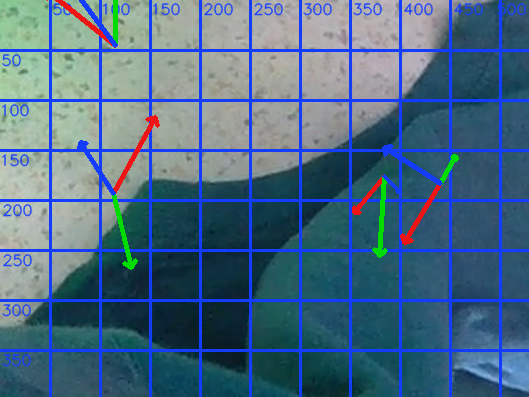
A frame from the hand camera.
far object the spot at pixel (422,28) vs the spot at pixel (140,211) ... spot at pixel (422,28)
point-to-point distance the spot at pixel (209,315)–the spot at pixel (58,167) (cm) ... 7
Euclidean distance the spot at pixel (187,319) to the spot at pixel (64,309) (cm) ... 4
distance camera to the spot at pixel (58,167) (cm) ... 26
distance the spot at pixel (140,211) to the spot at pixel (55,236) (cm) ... 3
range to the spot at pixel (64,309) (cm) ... 24
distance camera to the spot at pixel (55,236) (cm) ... 25
